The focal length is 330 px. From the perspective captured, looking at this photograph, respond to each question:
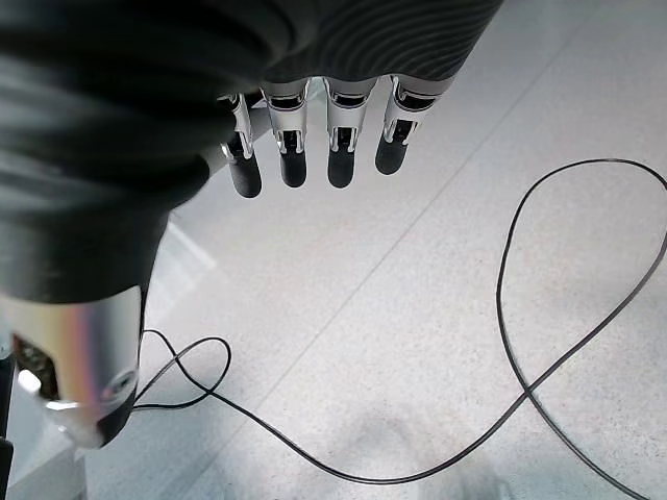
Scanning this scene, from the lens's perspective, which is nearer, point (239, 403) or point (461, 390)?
point (461, 390)

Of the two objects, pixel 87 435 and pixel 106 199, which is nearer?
pixel 106 199

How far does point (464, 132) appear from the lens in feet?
2.452

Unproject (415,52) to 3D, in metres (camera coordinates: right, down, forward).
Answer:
(0.023, -0.049, 0.076)

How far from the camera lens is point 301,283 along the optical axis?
67.1 centimetres

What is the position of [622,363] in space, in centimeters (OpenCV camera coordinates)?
(37.3, 12.0, 39.4)

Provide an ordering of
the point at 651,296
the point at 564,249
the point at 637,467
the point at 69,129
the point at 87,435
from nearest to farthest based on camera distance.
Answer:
1. the point at 69,129
2. the point at 87,435
3. the point at 637,467
4. the point at 651,296
5. the point at 564,249

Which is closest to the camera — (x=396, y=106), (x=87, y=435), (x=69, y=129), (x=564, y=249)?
(x=69, y=129)

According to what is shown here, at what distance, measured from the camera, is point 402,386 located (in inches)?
18.81

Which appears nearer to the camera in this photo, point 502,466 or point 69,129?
point 69,129

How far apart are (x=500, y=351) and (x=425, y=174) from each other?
1.341 ft

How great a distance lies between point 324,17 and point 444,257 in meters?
0.563

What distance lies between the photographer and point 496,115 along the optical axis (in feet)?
2.435

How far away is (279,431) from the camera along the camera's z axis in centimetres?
49.6

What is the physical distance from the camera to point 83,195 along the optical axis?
5.1cm

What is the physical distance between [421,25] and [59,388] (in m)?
0.110

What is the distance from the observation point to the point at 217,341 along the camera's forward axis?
0.665 m

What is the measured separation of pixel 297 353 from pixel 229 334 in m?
0.168

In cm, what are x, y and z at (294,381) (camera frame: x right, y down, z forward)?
(-3.7, 19.6, 54.6)

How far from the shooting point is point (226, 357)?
2.058ft

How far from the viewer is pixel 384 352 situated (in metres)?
0.519

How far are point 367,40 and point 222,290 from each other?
735mm

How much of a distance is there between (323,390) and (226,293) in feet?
1.125
